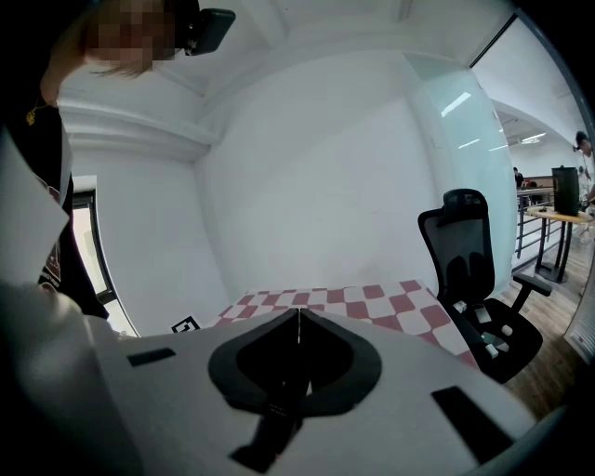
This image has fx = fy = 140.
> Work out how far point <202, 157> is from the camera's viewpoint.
127 centimetres
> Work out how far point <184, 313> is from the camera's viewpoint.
102 centimetres
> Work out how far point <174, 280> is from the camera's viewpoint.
101 centimetres
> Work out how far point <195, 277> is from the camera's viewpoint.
123 centimetres
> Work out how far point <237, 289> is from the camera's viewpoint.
148 centimetres
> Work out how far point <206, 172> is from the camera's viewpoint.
129 centimetres
